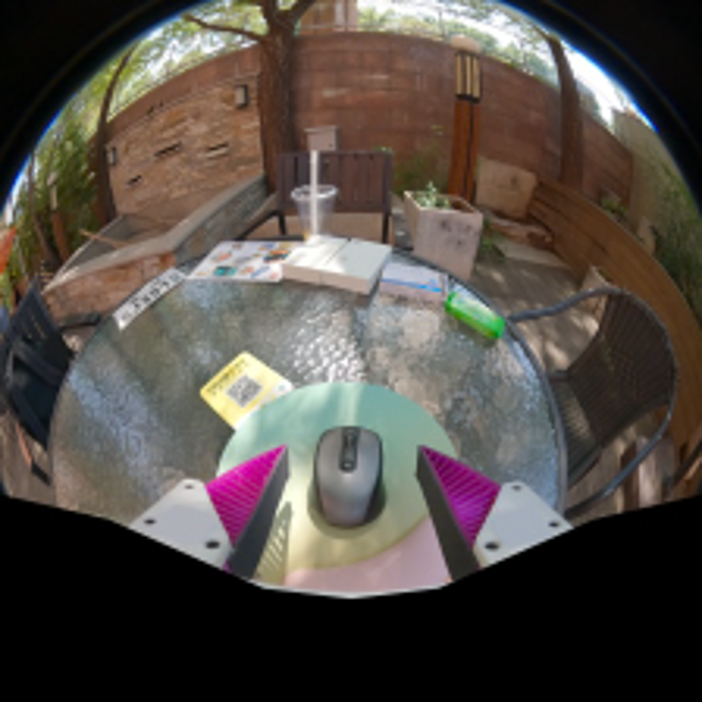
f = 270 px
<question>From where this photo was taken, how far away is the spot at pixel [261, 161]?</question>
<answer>It's roughly 251.5 centimeters from the lens.</answer>
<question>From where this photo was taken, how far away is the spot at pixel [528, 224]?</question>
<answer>It's roughly 263.4 centimeters from the lens.</answer>
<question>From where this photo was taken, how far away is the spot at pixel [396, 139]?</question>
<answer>It's roughly 240.8 centimeters from the lens.</answer>
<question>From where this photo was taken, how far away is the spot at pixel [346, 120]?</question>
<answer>It's roughly 227.1 centimeters from the lens.</answer>
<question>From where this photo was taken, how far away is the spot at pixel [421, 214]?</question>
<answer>It's roughly 154.9 centimeters from the lens.</answer>
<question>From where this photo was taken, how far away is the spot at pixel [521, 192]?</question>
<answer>It's roughly 257.3 centimeters from the lens.</answer>
